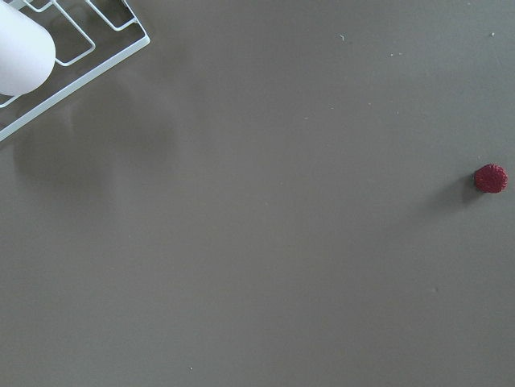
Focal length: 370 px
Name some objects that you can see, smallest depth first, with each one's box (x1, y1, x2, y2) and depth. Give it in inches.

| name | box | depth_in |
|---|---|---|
| white cup | [0, 0, 56, 96] | 12.9 |
| red raspberry | [474, 164, 508, 194] | 15.6 |
| white dish rack | [0, 0, 150, 141] | 17.1 |

